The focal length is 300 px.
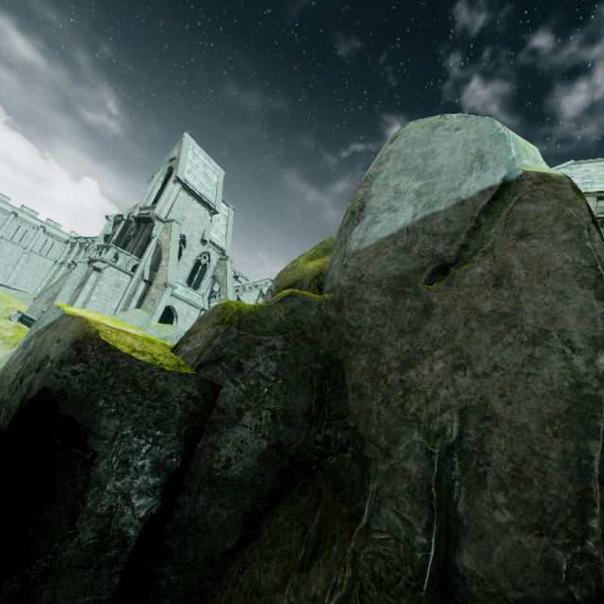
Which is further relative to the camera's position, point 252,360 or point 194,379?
point 252,360

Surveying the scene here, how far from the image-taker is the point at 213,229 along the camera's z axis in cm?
3266

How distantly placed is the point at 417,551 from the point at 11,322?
1344 inches

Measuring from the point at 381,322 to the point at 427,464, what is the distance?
42.6 inches

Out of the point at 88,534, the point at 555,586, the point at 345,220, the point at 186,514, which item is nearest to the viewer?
the point at 555,586

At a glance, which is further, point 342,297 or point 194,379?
point 342,297

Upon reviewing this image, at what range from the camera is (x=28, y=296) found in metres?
45.2

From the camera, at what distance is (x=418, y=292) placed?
8.48ft

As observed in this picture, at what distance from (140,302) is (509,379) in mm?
28315

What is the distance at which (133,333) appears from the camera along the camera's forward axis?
3.20 metres

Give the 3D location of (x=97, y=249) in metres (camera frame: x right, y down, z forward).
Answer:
(-17.67, -4.52, 26.34)

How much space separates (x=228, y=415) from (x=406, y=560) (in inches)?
61.3

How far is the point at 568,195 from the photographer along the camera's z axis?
2440 millimetres

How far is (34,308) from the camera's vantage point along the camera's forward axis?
28937 mm

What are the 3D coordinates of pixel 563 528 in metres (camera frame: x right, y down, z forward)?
(1.41, 1.22, 1.64)

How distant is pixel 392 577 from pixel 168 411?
1.83 metres

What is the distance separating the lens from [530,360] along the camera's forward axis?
1.96 meters

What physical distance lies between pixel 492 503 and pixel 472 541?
0.25 meters

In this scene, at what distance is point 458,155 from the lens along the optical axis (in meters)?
3.09

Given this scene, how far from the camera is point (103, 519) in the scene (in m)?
2.11

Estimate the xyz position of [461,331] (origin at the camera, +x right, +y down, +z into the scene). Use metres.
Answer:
(1.16, 0.21, 2.21)

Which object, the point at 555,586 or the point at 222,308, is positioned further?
the point at 222,308

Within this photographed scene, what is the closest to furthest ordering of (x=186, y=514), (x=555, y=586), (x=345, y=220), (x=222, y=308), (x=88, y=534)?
1. (x=555, y=586)
2. (x=88, y=534)
3. (x=186, y=514)
4. (x=222, y=308)
5. (x=345, y=220)
